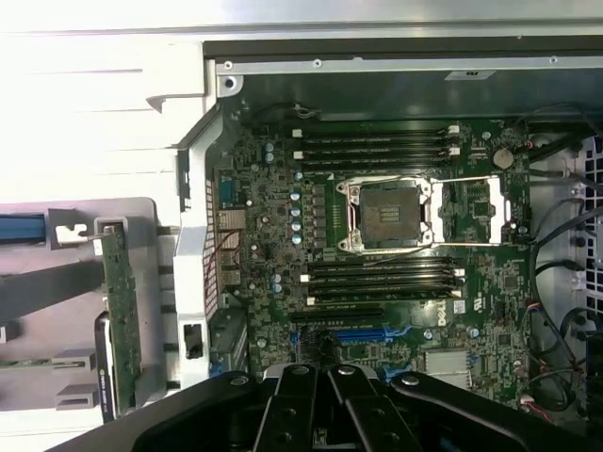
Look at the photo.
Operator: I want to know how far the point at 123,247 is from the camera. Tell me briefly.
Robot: Looking through the camera, the point at 123,247 is about 12.9 inches away.
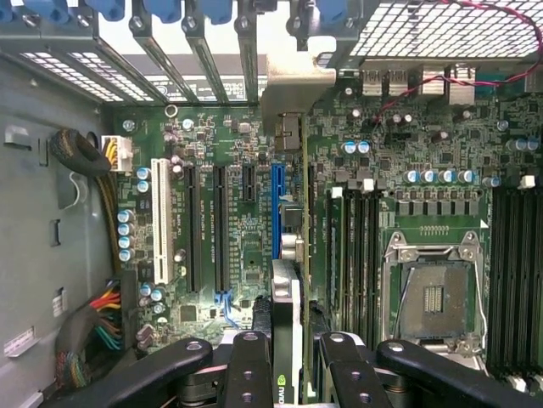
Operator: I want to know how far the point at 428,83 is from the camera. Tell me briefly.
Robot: Looking through the camera, the point at 428,83 is about 8.3 inches away.
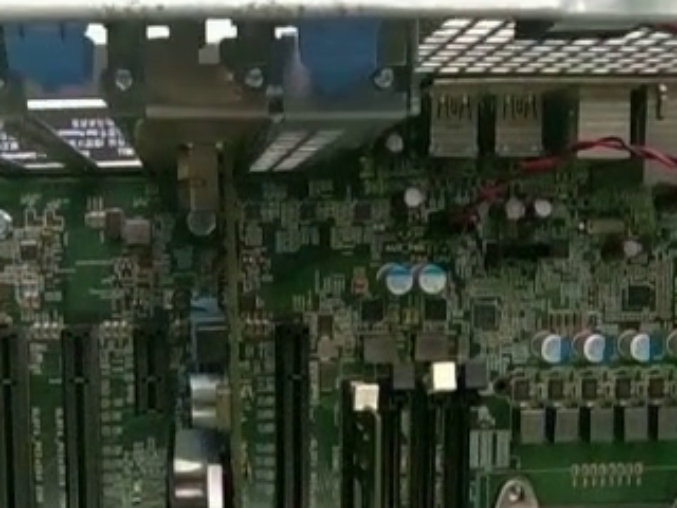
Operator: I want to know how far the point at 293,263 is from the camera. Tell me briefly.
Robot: Looking through the camera, the point at 293,263 is about 9.6 inches away.
